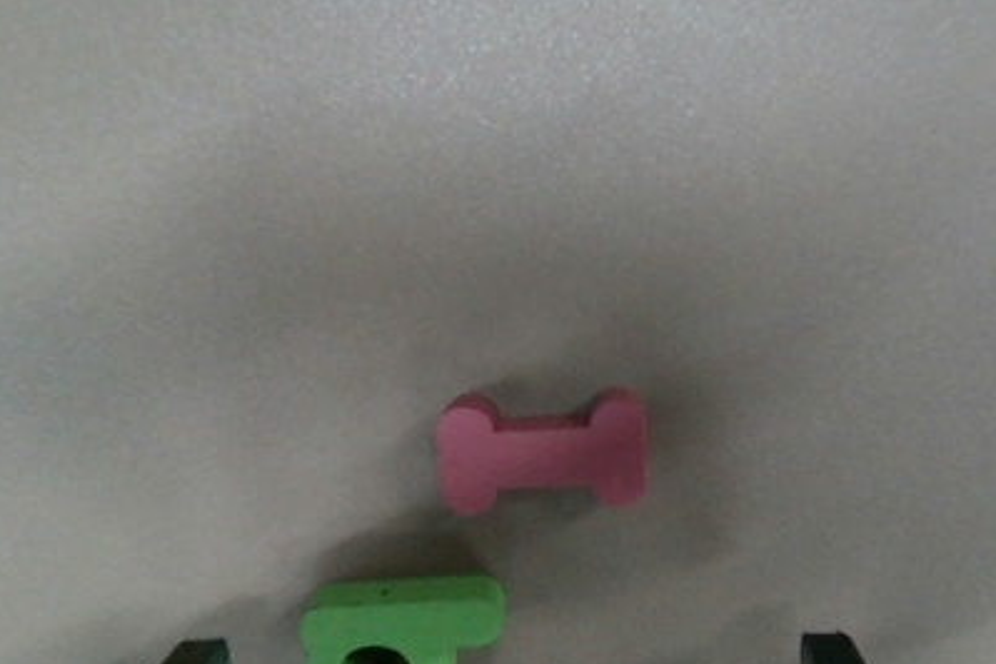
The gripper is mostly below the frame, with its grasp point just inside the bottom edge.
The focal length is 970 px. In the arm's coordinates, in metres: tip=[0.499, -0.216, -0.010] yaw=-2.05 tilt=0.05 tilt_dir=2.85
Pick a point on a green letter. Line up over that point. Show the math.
Green letter: pixel (398, 650)
Spot straight below the gripper: (517, 652)
Gap right in the picture ~ -0.018 m
Gap up in the picture ~ 0.005 m
Picture right, in the arm's axes = (cos(yaw), sin(yaw)) = (cos(-2.05), sin(-2.05)) = (-0.461, -0.887)
Picture up, in the arm's axes = (-sin(yaw), cos(yaw)) = (0.887, -0.461)
Move = gap right * picture right + gap up * picture up = -0.018 * (-0.461, -0.887) + 0.005 * (0.887, -0.461) = (0.013, 0.014) m
Goal = tip + move = (0.499, -0.216) + (0.013, 0.014) = (0.512, -0.202) m
Distance to move = sqrt(0.013**2 + 0.014**2) = 0.019 m
Lined up to begin with (within 0.02 m)? 0.019 < 0.02, so yes
